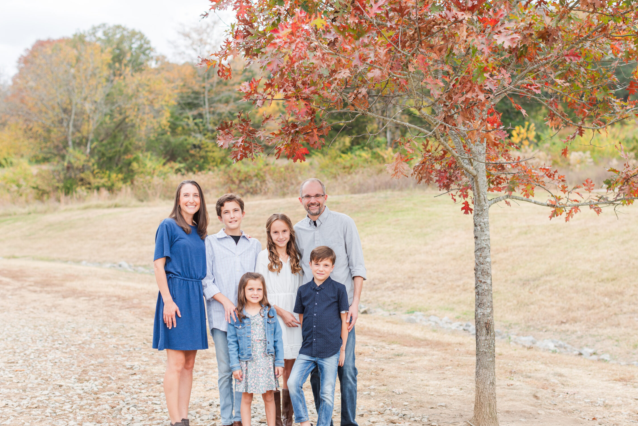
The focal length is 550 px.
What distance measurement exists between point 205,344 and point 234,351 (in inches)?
10.8

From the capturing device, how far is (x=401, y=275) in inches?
488

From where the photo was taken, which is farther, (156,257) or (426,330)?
(426,330)

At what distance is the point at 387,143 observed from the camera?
25011 millimetres

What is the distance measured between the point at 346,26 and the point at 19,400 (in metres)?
4.35

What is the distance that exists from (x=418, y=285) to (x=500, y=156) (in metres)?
6.99

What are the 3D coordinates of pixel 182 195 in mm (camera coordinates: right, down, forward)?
(-977, -126, 4014)

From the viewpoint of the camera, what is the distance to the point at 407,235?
14919 mm

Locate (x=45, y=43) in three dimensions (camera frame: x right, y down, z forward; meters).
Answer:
(-21.61, -13.37, 44.78)

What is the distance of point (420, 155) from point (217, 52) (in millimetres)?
1893

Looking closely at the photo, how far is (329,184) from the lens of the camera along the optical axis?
21757 millimetres

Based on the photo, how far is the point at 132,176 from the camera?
26.2 m

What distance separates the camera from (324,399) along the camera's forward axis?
3.88 m

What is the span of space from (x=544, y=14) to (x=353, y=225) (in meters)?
1.90

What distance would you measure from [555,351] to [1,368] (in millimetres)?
7206

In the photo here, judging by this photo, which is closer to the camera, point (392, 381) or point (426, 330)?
point (392, 381)

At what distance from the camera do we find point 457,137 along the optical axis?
447 cm

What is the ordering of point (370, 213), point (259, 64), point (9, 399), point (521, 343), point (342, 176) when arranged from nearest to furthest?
point (259, 64) < point (9, 399) < point (521, 343) < point (370, 213) < point (342, 176)

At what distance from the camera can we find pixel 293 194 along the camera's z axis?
21739 mm

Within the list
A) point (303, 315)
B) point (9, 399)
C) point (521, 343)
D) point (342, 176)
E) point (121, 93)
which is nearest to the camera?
point (303, 315)

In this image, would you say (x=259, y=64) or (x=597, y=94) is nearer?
(x=259, y=64)

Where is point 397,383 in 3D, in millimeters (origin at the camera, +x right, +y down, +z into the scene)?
(851, 1850, 5956)

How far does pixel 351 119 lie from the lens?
408 centimetres
